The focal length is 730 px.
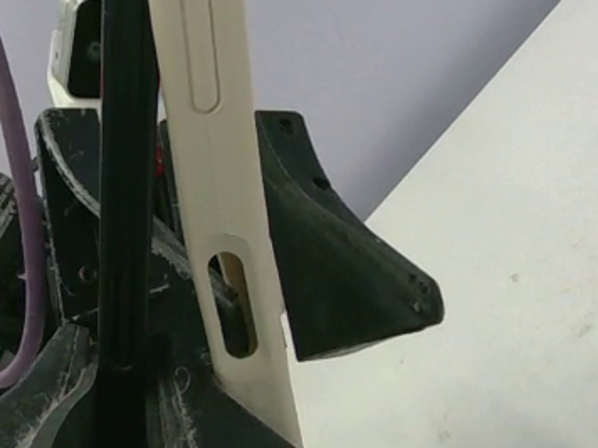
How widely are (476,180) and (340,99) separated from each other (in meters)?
0.174

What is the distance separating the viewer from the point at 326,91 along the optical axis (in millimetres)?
749

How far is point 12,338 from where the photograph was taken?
34.2cm

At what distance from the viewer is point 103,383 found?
11.5 centimetres

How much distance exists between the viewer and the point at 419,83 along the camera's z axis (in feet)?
2.524

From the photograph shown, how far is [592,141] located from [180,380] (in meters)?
0.516

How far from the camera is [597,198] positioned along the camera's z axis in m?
0.525

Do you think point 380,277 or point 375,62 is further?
point 375,62

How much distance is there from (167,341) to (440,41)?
68.4 cm

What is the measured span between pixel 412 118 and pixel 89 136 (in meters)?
0.568

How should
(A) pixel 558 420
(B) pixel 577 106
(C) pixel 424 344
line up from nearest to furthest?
1. (A) pixel 558 420
2. (C) pixel 424 344
3. (B) pixel 577 106

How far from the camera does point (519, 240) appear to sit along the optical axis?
0.554 metres

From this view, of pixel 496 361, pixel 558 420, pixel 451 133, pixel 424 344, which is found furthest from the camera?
pixel 451 133

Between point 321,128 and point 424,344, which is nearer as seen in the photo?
point 424,344

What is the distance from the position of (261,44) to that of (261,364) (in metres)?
0.631

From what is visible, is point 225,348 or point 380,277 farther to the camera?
point 380,277

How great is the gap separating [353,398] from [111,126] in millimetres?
498

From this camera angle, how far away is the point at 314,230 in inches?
9.95

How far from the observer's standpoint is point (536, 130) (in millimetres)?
628

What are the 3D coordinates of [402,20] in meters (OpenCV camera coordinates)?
(0.094, -0.195, 0.747)

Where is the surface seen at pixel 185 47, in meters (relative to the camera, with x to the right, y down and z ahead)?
(-0.016, -0.025, 0.102)

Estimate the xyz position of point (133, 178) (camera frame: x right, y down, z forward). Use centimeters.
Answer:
(-2.5, -0.7, 10.8)

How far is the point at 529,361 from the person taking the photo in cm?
47.4
